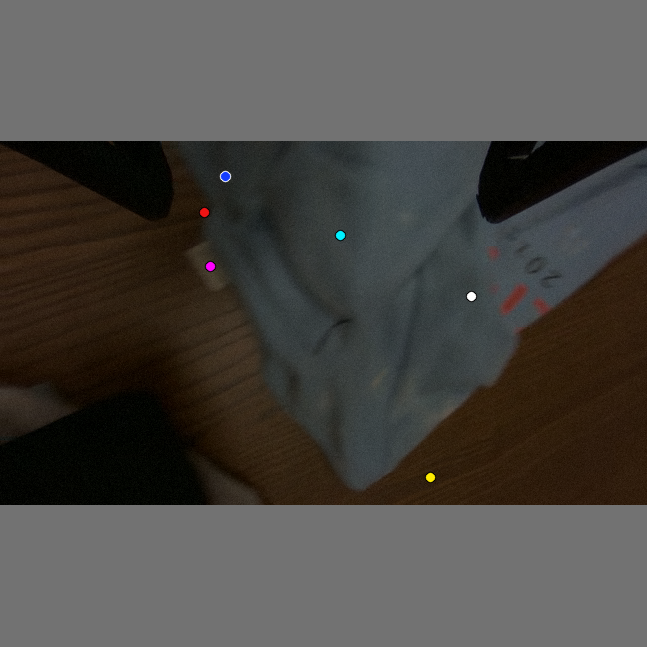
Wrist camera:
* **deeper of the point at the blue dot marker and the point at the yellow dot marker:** point at the yellow dot marker
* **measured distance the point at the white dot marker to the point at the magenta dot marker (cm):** 14.5
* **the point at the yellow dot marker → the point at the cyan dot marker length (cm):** 18.3
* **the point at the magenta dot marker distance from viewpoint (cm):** 18.2
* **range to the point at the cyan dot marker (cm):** 16.8
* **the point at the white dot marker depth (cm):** 18.0
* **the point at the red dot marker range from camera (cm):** 17.8
